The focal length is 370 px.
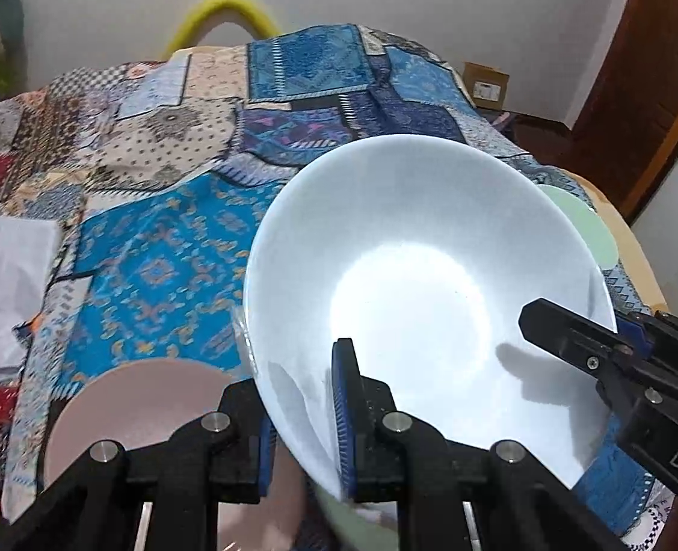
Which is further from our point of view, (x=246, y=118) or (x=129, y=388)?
(x=246, y=118)

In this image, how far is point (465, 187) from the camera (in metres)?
0.15

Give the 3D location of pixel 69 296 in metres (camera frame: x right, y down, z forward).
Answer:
(-0.276, 0.025, 0.308)

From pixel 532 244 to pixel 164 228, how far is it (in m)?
0.32

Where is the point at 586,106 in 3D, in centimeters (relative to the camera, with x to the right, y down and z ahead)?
(161.2, -104.1, 179.5)

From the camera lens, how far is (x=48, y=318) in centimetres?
29.6

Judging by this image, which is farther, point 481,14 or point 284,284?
point 481,14

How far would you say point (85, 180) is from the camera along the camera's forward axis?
0.51 metres

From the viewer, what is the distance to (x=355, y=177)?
0.14 metres

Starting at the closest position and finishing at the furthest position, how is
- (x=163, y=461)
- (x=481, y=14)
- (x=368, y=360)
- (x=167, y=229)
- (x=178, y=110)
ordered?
(x=163, y=461)
(x=368, y=360)
(x=167, y=229)
(x=178, y=110)
(x=481, y=14)

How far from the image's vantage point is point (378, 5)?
50.17 inches

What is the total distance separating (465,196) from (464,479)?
123mm

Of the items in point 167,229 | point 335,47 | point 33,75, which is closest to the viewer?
point 167,229

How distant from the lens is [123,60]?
3.839ft

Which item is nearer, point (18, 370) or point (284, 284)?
point (284, 284)

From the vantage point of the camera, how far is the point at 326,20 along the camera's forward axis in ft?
4.24

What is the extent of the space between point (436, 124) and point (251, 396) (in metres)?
0.61

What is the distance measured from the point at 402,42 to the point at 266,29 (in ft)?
2.76

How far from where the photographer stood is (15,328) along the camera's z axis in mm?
332

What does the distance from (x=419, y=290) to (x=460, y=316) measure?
23 mm

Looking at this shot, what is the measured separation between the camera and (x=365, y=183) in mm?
141

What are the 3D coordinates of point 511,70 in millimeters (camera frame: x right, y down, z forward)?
(975, -1108, 1652)

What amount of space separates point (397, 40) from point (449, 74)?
0.489ft
